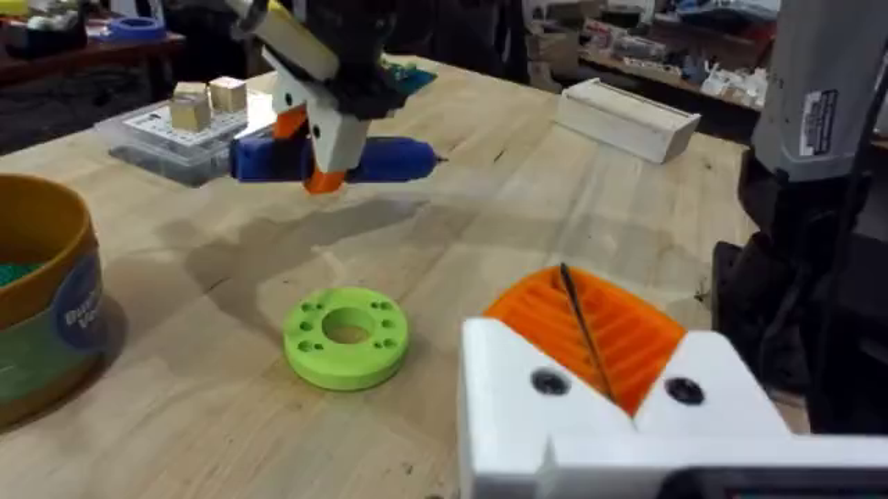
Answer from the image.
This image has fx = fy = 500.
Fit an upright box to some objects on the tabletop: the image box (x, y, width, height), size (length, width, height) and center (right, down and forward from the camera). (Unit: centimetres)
- green plastic ring: [284, 287, 124, 104]; [8.3, 8.1, 2.1]; [-6.9, 6.5, 35.9] cm

